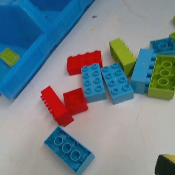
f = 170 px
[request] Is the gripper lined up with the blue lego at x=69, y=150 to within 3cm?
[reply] No.
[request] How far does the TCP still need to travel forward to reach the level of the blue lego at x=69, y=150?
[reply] Roughly 9.8cm.
